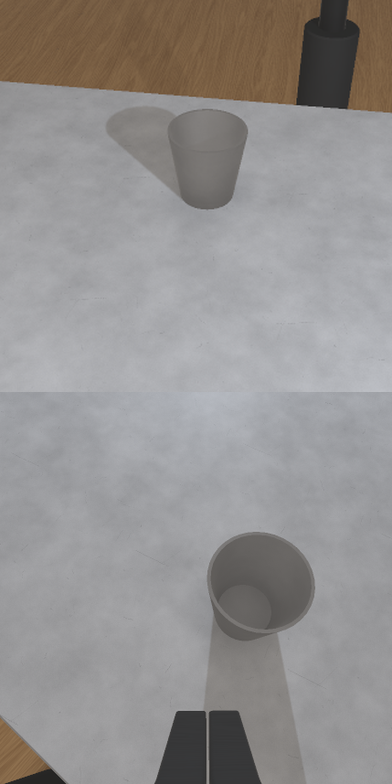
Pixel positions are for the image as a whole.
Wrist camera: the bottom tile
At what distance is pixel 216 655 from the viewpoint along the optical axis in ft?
1.157

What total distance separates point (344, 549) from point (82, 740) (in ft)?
1.089

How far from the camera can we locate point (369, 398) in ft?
1.605

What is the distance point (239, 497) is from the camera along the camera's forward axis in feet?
1.378

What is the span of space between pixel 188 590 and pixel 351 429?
320 millimetres

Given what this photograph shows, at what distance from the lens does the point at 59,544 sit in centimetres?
38.9

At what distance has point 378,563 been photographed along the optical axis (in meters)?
0.396

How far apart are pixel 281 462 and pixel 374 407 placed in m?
0.177

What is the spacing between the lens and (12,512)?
400mm

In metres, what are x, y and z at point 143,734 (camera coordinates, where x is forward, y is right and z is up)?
(0.325, -0.046, -0.131)

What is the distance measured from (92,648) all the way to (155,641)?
0.061 meters

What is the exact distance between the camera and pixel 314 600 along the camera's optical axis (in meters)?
0.377

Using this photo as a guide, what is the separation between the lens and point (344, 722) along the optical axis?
13.19 inches

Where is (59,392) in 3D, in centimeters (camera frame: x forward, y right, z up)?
(46.7, -18.0, 25.8)
